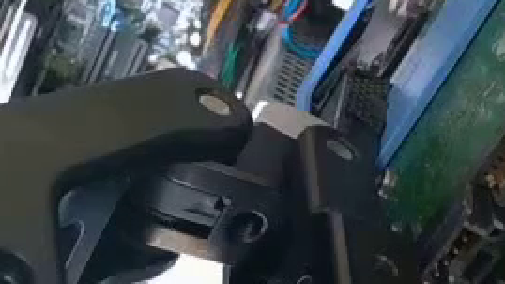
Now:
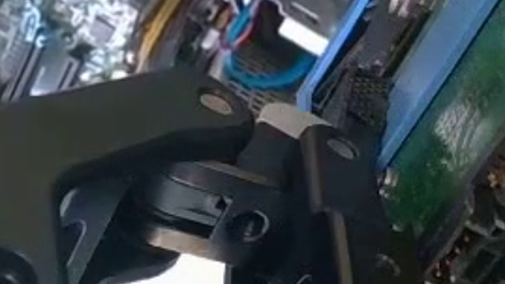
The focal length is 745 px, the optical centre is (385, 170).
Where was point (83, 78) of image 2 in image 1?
[151, 59]
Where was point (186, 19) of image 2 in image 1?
[245, 1]
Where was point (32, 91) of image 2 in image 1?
[106, 73]
